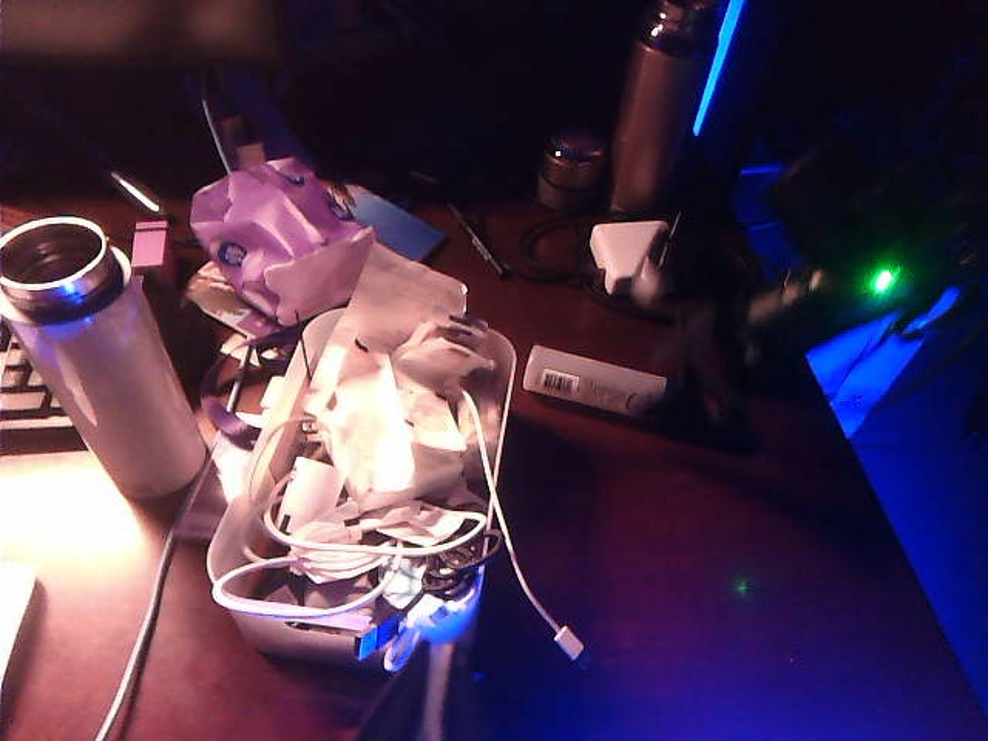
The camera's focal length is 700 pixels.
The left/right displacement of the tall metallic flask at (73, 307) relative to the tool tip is 9 inches to the left.
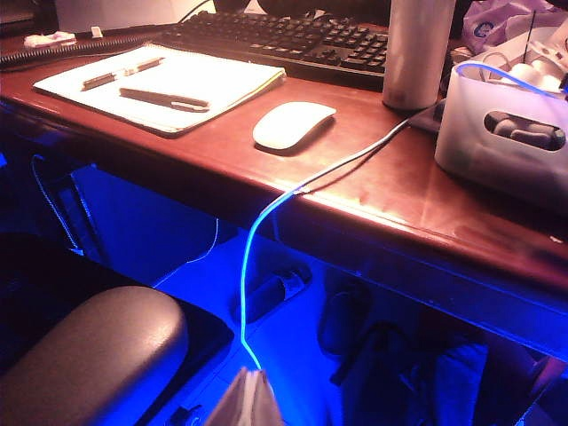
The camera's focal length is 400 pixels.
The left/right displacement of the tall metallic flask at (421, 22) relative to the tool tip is 6 inches to the right.
